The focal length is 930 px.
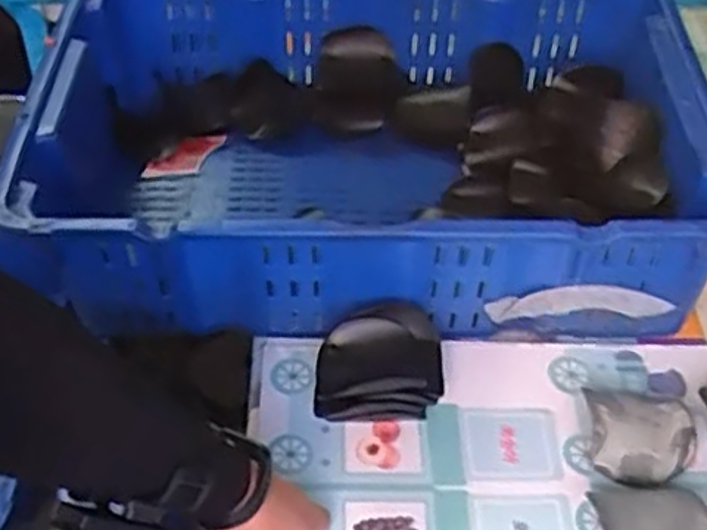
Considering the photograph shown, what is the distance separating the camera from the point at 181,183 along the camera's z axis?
1.078 meters

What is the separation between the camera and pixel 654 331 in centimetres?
91.8

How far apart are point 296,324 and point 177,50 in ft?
1.483

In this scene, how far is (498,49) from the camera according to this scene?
1142 millimetres

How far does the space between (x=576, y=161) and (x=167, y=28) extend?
1.742 feet

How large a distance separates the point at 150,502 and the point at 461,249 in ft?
1.179

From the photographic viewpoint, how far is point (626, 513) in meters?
0.750

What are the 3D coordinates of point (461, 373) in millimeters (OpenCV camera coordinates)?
(104, 104, 888)

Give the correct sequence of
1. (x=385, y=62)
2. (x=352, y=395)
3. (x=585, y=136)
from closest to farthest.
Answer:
(x=352, y=395), (x=585, y=136), (x=385, y=62)

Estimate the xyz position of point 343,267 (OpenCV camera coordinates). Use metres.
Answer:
(-0.009, 0.002, 0.843)

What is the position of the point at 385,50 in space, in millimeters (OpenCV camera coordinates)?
(39, -266, 1154)

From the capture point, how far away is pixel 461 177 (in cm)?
106.6

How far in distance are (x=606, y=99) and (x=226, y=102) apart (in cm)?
46.3

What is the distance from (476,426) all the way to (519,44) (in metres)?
0.536

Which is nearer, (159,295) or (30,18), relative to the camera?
(159,295)

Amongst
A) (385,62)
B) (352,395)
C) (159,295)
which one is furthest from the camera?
(385,62)

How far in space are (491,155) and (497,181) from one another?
0.181 feet

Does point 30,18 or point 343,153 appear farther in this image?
point 30,18

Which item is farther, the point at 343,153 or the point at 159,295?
the point at 343,153

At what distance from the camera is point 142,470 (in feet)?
1.814

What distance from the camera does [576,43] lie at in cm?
112.3

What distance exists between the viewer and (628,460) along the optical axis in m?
0.797

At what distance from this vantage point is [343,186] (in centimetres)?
107.8
